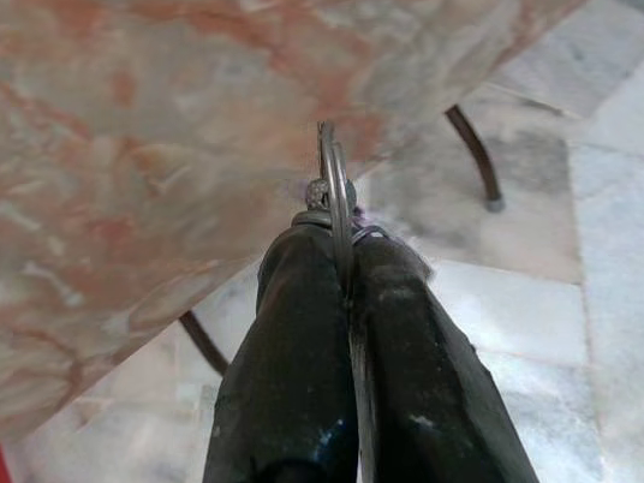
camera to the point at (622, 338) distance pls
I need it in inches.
26.2 in.
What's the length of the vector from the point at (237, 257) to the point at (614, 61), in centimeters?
74.5 cm.
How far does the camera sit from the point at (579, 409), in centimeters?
64.8 cm.
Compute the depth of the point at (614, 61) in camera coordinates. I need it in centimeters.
82.4 cm.
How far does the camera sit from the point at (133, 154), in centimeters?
35.7 cm.
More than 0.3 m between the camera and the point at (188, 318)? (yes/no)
Yes.
